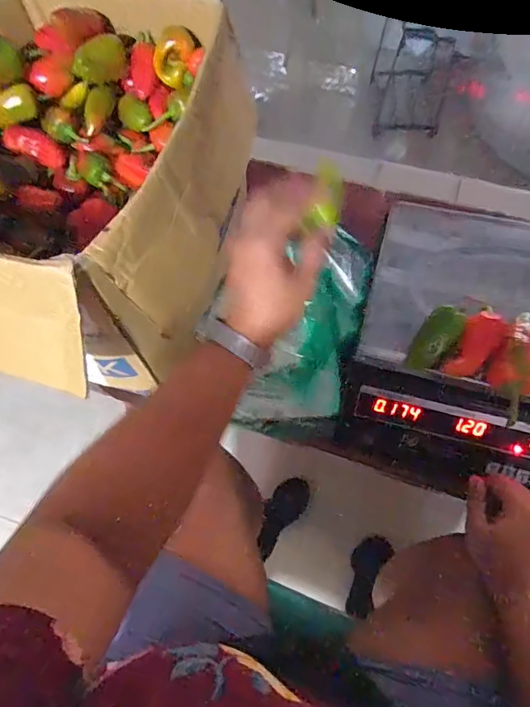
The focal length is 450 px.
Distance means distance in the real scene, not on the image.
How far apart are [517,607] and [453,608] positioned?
0.180ft

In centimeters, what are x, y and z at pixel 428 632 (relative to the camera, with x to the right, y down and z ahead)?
(15.3, 26.2, 42.6)

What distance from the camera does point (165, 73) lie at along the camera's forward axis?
1.721 ft

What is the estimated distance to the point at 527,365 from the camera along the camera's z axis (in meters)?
0.452

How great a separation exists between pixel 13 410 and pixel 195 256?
917 mm

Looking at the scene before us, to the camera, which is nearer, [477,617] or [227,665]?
[227,665]

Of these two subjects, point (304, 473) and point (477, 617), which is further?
point (304, 473)

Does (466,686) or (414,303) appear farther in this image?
(414,303)

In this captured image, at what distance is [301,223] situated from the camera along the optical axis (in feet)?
1.157

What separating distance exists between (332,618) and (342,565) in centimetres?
46.0

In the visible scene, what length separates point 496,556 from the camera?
431 mm

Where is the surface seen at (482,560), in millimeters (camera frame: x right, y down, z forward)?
(209, 198, 436)

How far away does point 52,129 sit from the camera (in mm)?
537

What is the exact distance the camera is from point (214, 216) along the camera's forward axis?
461 millimetres

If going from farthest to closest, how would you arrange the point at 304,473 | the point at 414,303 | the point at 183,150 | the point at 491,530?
the point at 304,473 > the point at 414,303 > the point at 491,530 > the point at 183,150

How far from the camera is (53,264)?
363 millimetres

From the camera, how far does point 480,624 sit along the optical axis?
0.410 metres

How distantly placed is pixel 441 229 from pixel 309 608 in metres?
0.453

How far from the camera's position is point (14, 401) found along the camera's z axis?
1.136m

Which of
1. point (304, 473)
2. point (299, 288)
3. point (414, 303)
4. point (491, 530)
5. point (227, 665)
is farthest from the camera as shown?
point (304, 473)

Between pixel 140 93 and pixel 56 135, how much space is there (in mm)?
111

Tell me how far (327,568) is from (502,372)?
0.616 m

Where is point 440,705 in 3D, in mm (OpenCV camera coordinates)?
(148, 297, 384)
